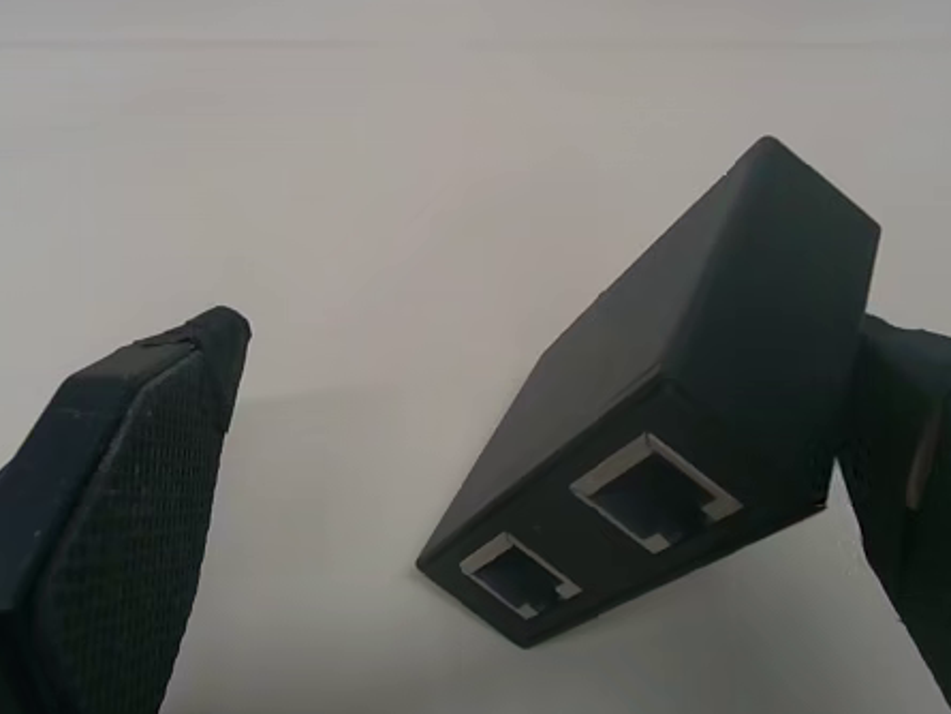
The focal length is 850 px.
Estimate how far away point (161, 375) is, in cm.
7.7
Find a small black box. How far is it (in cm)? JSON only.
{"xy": [663, 439], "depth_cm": 7.8}
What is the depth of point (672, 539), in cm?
8.5
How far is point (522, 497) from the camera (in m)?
0.093
